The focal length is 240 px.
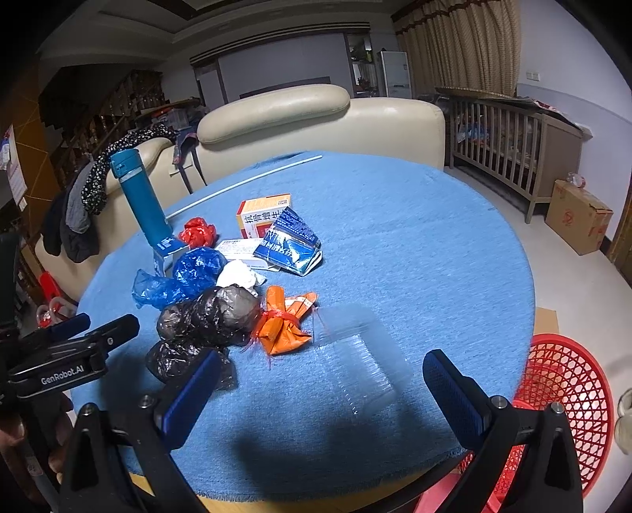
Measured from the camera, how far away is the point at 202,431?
6.17 inches

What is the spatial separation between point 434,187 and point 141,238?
0.70 m

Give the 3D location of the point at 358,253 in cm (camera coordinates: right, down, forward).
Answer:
(5.0, -3.1, 29.9)

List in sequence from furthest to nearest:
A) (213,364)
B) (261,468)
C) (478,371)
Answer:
(478,371) → (261,468) → (213,364)

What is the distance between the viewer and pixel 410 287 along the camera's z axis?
0.24 meters

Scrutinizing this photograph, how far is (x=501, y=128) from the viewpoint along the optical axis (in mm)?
1219

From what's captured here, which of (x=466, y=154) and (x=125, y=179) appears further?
(x=466, y=154)

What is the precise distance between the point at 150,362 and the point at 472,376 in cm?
28.6

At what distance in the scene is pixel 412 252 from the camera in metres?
0.28

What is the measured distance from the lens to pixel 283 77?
10.533ft

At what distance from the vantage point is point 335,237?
333 millimetres

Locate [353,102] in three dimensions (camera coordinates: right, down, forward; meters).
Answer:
(0.119, -0.601, 0.666)

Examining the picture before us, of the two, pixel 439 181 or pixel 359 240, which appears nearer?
pixel 359 240

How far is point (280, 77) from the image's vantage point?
126.17 inches

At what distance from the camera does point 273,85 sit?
327.6 cm

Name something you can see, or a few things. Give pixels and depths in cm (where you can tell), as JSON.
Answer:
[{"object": "black bag", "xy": [205, 316], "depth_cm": 19.6}, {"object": "clear plastic tray", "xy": [363, 363]}, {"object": "red mesh basket", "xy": [565, 403]}]

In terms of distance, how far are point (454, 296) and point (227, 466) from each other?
258 millimetres

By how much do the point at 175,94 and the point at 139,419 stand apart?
5.24m
